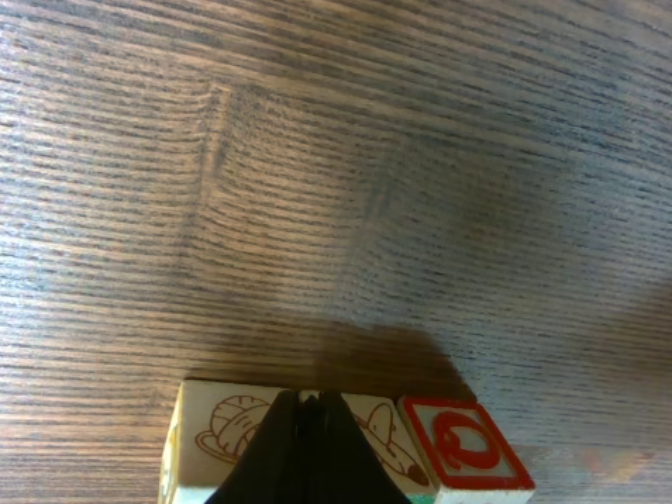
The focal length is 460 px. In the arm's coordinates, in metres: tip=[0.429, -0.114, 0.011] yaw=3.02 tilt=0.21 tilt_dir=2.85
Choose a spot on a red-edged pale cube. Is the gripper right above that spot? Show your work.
Red-edged pale cube: at (476, 470)
Spot straight below the gripper: (292, 343)
Error right in the image ≈ 0.042 m
Error up in the image ≈ -0.027 m
Image right, in the arm's axes = (cos(yaw), sin(yaw)) = (cos(3.02), sin(3.02)) = (-0.993, 0.121)
Image up, in the arm's axes = (-sin(yaw), cos(yaw)) = (-0.121, -0.993)
Move = error right × image right + error up × image up = 0.042 × (-0.993, 0.121) + (-0.027) × (-0.121, -0.993) = (-0.038, 0.032) m
Target = tip + move = (0.429, -0.114) + (-0.038, 0.032) = (0.391, -0.082) m
Distance to move = √((-0.038)² + 0.032²) = 0.050 m
Lined up (within 0.02 m)? 0.050 ≥ 0.02, so no
